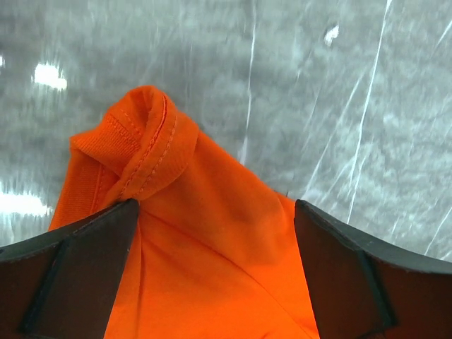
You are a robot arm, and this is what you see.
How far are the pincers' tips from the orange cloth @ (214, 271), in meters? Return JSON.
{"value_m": 0.054}
